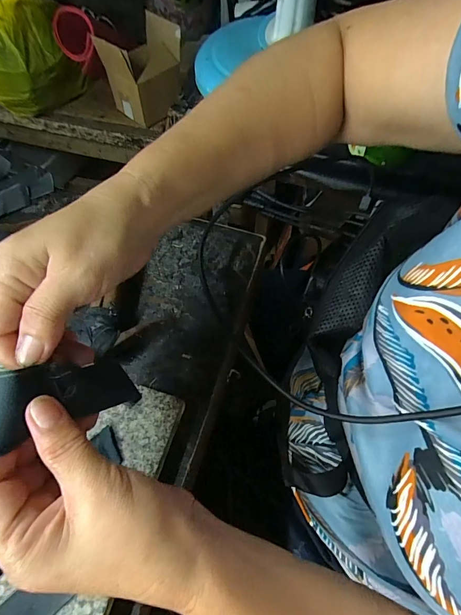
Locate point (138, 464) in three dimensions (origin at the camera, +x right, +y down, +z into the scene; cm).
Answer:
(-7.1, 12.1, 25.4)

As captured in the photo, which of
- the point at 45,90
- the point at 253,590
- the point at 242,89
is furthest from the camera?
the point at 45,90

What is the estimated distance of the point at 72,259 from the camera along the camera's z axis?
170mm

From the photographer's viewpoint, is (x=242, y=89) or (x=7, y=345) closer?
(x=7, y=345)

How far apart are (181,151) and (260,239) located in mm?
184

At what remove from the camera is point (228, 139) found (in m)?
0.236

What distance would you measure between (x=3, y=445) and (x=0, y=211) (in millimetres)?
349

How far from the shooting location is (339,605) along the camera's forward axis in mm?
202

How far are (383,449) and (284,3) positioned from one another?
72.9cm

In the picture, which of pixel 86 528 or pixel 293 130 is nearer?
pixel 86 528

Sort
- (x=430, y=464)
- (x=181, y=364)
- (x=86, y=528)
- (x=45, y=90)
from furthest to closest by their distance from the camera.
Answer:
(x=45, y=90), (x=181, y=364), (x=430, y=464), (x=86, y=528)

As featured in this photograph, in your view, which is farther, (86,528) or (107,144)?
(107,144)

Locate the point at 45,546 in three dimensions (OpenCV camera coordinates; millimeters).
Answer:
(-80, 104, 140)

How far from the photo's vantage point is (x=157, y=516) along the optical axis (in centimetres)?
15.3

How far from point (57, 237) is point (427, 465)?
24.5 cm

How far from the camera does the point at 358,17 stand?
263mm

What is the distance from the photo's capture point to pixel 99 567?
14.1 centimetres

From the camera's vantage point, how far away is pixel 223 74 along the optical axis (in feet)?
2.087

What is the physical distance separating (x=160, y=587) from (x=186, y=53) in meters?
1.439

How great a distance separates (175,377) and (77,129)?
3.105 ft

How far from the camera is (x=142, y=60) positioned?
84.9 centimetres

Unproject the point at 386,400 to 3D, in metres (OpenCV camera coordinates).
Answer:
(0.113, 0.069, 0.256)

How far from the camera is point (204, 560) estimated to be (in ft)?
0.510
